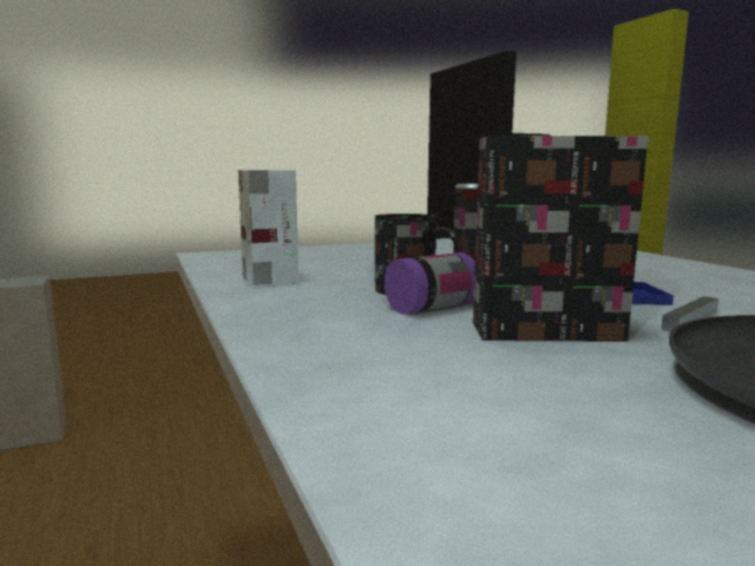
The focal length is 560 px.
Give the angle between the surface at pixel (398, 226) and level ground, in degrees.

90

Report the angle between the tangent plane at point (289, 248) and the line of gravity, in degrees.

0

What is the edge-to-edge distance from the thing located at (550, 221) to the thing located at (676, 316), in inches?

1.9

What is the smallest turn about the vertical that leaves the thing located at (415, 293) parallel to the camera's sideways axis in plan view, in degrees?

34

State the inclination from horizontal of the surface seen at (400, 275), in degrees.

90

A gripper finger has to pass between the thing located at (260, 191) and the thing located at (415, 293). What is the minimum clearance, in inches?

6.9

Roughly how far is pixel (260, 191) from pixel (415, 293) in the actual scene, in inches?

10.6

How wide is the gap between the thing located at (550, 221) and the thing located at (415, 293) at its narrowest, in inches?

1.7

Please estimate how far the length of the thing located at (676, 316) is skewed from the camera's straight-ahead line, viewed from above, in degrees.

46

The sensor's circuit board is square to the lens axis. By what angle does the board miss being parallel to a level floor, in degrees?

78

